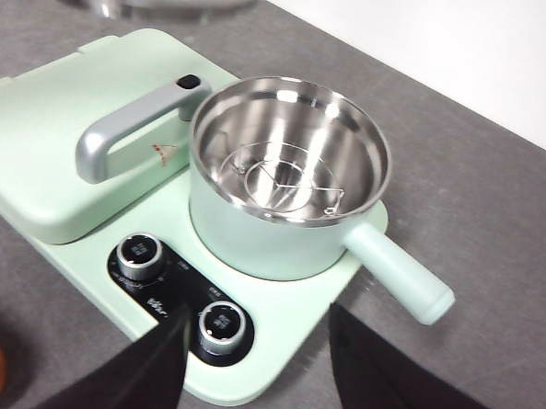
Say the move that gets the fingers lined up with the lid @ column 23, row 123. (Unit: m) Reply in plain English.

Before approaching the lid @ column 23, row 123, the arm must first move 0.202 metres to the left and 0.020 metres up.

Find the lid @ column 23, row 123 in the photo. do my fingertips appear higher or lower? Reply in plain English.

The fingertips are lower in the photo.

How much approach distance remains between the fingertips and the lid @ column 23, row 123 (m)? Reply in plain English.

Looking down the gripper's axis, the fingertips are behind the lid @ column 23, row 123 by 0.259 metres.

